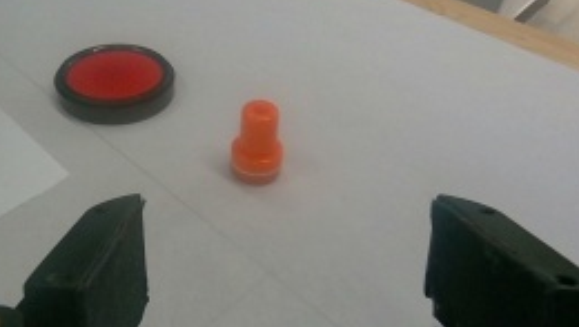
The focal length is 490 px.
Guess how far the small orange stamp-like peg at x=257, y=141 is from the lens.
It's 23.1 centimetres away.
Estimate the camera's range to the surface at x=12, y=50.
Approximately 31.3 centimetres.
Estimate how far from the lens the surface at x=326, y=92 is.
About 31.8 centimetres.
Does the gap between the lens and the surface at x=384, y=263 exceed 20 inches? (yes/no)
No.
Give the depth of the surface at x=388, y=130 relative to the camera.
About 29.5 centimetres.
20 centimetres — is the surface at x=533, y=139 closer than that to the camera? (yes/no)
No.
